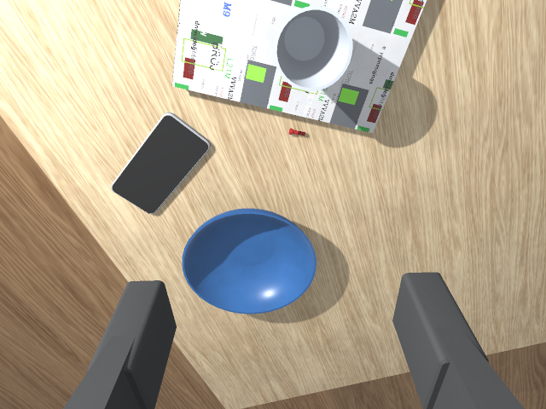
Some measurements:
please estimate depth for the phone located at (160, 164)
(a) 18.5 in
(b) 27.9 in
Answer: (a)
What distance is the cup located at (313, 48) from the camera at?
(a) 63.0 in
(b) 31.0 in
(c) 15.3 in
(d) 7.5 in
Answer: (c)
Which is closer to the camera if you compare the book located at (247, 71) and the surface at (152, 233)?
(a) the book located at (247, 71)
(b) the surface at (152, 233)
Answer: (a)
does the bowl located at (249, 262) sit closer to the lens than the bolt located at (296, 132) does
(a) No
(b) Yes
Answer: (a)
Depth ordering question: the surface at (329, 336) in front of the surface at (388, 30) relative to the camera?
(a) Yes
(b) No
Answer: (b)
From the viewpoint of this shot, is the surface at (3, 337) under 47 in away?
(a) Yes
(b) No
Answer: (b)
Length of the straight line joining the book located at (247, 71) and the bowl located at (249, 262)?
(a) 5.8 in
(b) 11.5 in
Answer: (b)
